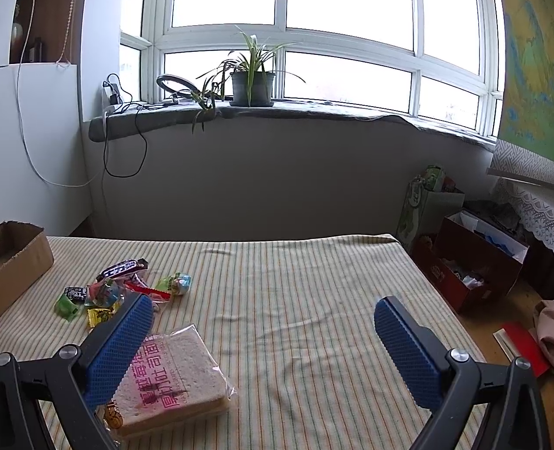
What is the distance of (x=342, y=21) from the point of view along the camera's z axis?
1.197 metres

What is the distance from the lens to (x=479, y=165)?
83.0 centimetres

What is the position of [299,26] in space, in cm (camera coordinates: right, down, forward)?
(14.3, -110.6, 119.8)

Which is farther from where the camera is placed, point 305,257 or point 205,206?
point 205,206

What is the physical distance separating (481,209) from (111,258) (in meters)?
1.147

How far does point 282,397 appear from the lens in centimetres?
20.4

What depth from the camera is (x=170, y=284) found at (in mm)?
309

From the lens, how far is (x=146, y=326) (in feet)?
0.311

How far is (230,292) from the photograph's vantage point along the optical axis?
1.092ft

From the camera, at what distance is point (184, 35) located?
3.723 ft

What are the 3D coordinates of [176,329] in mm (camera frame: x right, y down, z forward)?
(-111, 117, 270)

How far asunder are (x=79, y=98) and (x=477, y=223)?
4.365ft

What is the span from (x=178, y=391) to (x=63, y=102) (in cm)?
81.5

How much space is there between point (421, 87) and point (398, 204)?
107.2 centimetres

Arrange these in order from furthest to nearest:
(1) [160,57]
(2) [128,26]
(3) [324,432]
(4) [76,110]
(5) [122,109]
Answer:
(1) [160,57]
(2) [128,26]
(5) [122,109]
(4) [76,110]
(3) [324,432]

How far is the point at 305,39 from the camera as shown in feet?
4.002

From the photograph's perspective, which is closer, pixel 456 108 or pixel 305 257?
pixel 305 257

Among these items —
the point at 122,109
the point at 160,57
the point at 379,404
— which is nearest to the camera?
the point at 379,404

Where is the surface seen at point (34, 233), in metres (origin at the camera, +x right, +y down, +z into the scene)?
(-0.406, 0.017, 0.314)

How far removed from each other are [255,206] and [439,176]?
61.4 cm

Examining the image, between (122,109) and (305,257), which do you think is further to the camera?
(122,109)

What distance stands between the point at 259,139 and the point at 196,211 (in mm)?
292

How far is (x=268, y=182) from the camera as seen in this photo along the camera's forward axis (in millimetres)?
788
